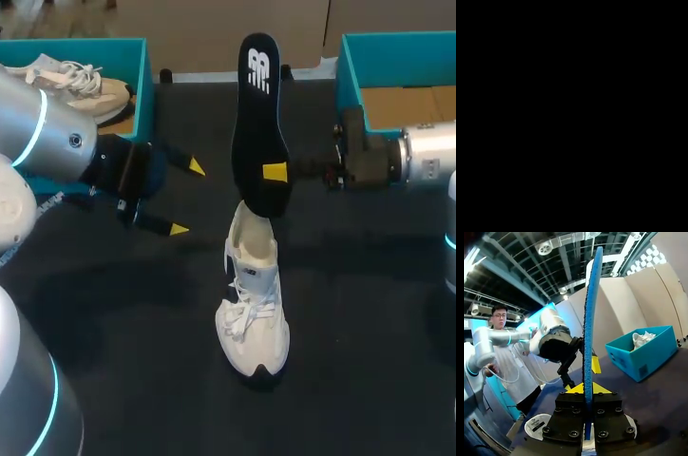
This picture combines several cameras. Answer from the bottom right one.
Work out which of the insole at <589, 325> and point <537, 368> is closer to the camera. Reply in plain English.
In the comparison between the insole at <589, 325> and point <537, 368>, the closer to the camera is the insole at <589, 325>.

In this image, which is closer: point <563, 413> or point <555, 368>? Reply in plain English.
Depth-wise, of point <563, 413> and point <555, 368>, the nearer is point <563, 413>.

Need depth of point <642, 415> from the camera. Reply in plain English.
Relative to the camera, point <642, 415> sits at a depth of 17.1 cm.

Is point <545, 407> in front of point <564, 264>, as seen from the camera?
yes

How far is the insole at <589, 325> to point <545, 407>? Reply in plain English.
The distance from the insole at <589, 325> to point <545, 407> is 58.9 cm.

